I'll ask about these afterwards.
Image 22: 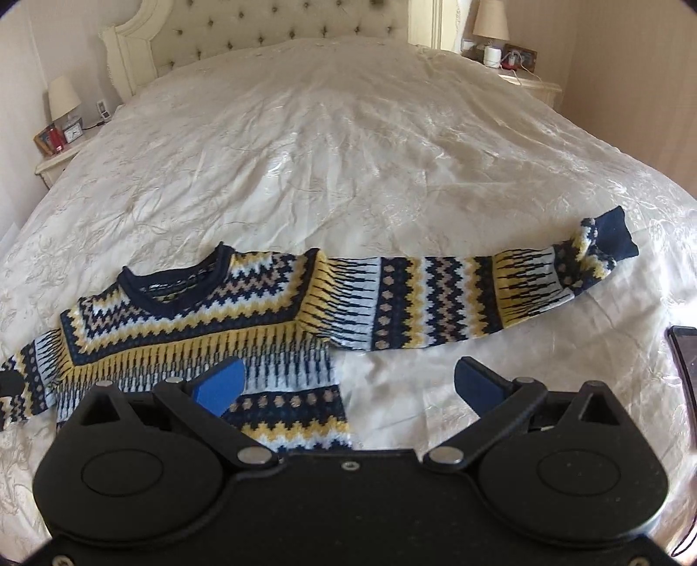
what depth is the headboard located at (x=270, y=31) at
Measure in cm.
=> Approx. 116 centimeters.
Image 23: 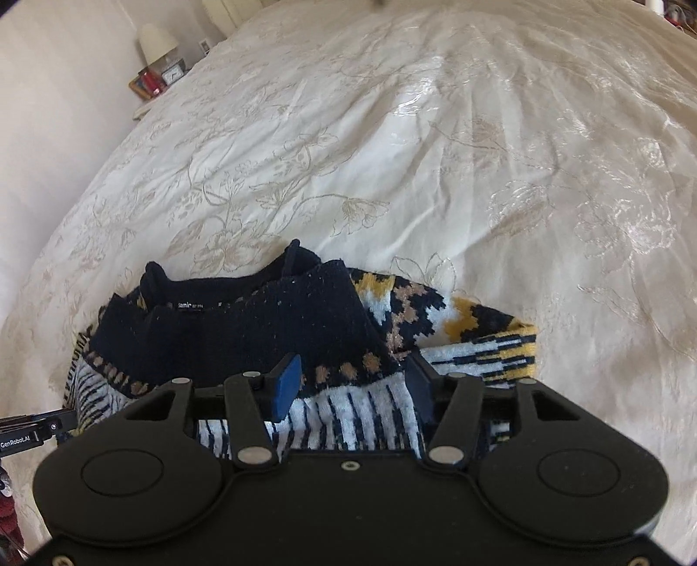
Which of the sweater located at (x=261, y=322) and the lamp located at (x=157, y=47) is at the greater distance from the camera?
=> The lamp.
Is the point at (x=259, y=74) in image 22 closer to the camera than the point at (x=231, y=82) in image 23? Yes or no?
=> No.
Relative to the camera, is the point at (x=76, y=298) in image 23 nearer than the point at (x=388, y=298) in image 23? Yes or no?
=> No.
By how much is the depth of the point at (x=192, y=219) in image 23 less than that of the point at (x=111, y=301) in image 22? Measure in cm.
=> 6 centimeters.
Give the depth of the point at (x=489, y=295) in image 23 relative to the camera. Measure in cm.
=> Approx. 19 centimeters.
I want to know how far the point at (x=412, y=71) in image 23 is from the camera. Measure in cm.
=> Approx. 37 centimeters.
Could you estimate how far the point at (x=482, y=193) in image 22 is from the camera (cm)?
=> Approx. 45 centimeters.
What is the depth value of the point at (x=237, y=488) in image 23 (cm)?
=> Approx. 5 centimeters.
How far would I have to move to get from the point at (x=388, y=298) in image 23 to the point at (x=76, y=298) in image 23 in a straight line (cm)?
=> Approx. 45 centimeters.
